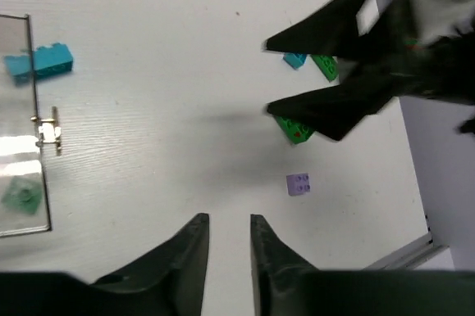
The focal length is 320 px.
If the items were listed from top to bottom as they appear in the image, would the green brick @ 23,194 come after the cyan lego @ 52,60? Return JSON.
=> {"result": "yes"}
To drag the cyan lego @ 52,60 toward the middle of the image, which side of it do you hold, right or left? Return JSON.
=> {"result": "right"}
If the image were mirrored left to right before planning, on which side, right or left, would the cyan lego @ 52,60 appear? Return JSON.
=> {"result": "right"}
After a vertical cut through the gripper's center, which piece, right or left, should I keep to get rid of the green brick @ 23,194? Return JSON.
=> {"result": "right"}
